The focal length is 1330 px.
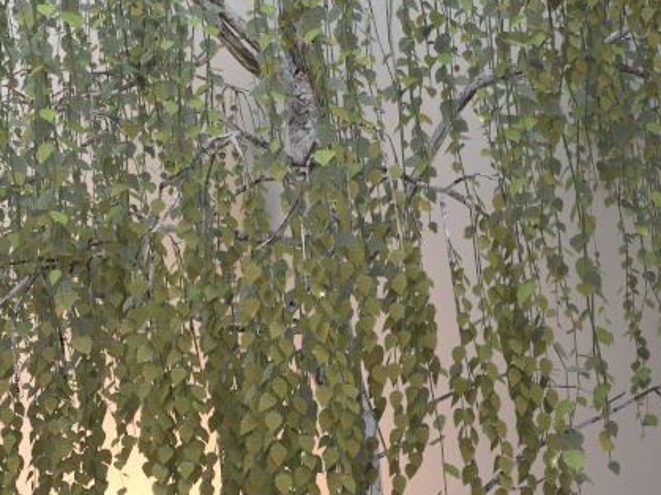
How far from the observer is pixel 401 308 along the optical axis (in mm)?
1536

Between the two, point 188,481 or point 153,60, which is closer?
point 188,481

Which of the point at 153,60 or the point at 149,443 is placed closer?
the point at 149,443

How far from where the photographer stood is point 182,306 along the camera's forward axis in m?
1.60

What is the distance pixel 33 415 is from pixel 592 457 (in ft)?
4.61

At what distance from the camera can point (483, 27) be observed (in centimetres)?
313

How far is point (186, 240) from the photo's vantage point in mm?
1711

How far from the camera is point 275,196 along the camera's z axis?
3343 millimetres

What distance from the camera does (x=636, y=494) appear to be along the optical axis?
293cm

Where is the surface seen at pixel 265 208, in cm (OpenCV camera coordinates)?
(-15, -10, 335)

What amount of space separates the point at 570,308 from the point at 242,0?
4.11 ft

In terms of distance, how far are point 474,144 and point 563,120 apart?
116 centimetres

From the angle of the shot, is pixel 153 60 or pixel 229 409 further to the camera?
pixel 153 60

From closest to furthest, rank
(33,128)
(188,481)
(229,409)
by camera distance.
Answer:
1. (188,481)
2. (229,409)
3. (33,128)

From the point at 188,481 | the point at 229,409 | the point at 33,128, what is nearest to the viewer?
the point at 188,481

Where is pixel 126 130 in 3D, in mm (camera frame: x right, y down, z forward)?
(-262, -154, 1806)

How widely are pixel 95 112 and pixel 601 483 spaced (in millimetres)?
1372

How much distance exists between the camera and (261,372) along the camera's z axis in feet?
4.91

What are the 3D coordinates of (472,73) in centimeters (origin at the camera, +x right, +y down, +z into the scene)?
(18, -23, 171)

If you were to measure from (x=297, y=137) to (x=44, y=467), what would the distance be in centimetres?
93

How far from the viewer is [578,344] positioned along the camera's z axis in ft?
9.85

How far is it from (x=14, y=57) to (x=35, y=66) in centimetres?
39

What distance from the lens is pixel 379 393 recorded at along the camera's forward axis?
1.54 m
